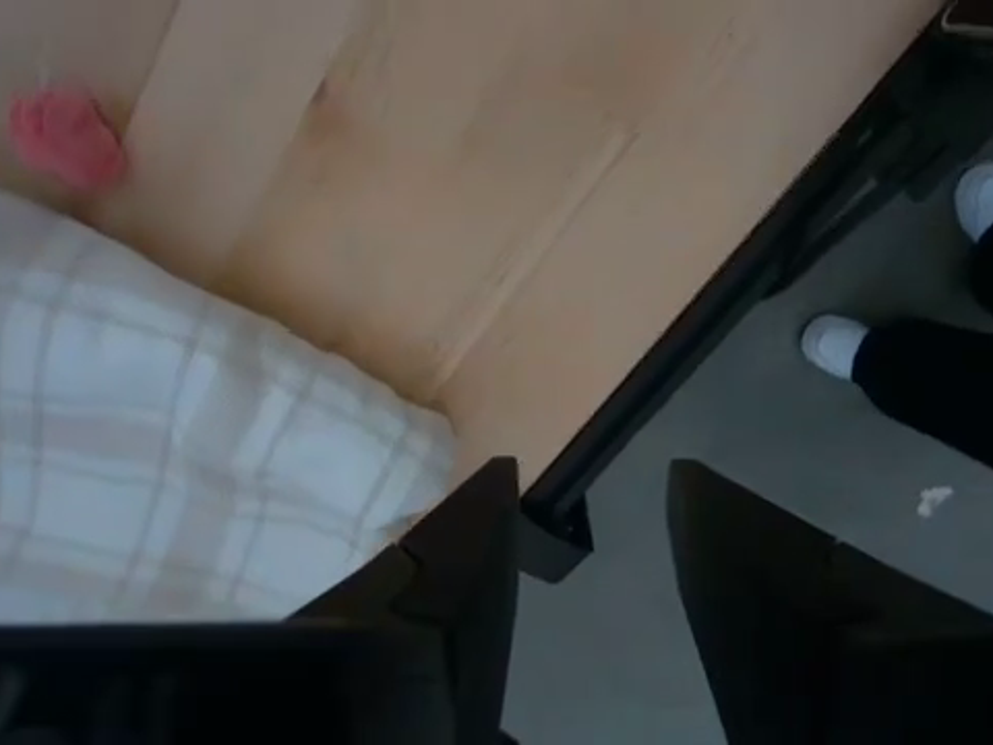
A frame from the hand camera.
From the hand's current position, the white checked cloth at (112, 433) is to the left.
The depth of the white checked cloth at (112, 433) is 9 inches.
